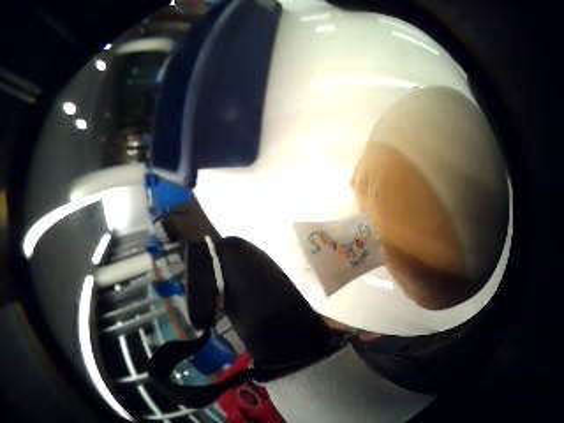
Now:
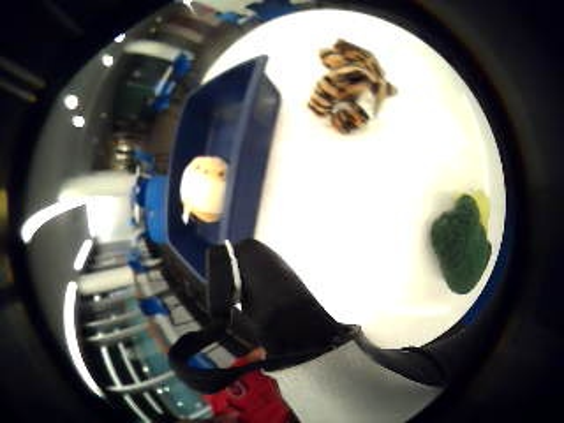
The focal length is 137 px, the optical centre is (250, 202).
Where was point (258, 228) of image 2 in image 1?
[274, 107]
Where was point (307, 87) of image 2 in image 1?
out of view
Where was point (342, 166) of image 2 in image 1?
out of view
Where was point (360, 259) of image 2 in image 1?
out of view
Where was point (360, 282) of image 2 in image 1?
out of view
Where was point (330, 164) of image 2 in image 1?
out of view
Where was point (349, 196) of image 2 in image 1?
out of view
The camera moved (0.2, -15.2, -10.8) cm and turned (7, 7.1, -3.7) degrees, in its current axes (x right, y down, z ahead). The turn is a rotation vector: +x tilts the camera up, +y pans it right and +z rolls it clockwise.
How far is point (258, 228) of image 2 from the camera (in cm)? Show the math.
In image 1: (274, 107)
Lens distortion: too large to triangulate
Depth by eye: about 27.4 cm
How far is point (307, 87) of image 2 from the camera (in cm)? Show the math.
In image 1: out of view, so can't triangulate
Depth by eye: about 20.1 cm
